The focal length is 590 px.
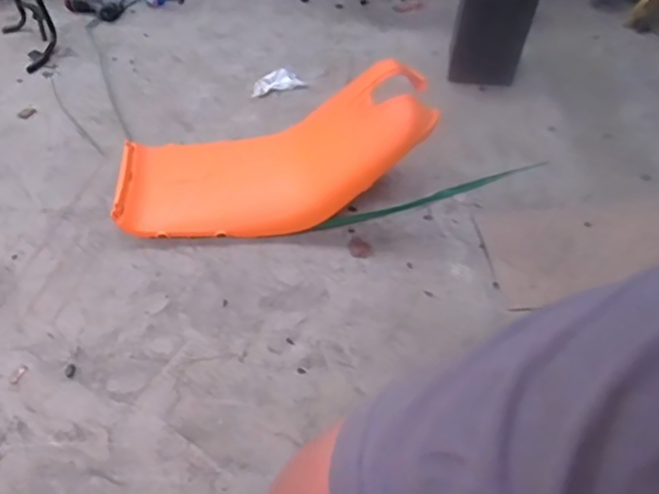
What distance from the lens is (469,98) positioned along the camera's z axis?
1.748 m

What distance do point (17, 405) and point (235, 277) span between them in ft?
1.595

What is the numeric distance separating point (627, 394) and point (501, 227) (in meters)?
1.222

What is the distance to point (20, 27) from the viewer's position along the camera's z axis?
1.970 meters

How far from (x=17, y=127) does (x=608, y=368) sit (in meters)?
1.686

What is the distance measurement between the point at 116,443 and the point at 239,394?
0.225m

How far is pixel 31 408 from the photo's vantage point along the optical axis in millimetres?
958

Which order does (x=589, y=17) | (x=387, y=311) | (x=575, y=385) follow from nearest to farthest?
(x=575, y=385) → (x=387, y=311) → (x=589, y=17)

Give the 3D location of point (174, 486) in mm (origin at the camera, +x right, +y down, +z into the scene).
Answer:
(-247, 381, 894)

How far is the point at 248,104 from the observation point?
1.708 metres

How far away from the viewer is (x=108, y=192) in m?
1.357

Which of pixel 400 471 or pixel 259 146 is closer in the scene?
pixel 400 471

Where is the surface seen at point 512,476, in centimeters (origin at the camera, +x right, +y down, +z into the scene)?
(6.3, 8.3, 22.5)

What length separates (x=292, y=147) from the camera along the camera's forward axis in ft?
4.137

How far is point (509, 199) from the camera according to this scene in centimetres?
147.7

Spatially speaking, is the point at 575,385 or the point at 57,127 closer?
the point at 575,385

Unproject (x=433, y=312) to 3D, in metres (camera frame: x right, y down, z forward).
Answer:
(0.185, 0.128, 1.188)

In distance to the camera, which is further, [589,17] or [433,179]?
[589,17]

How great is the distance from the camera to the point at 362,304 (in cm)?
117.7

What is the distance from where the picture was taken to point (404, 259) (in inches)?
50.95

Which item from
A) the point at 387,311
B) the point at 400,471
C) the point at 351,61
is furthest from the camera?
the point at 351,61

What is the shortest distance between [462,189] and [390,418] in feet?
4.139

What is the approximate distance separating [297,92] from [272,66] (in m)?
0.153
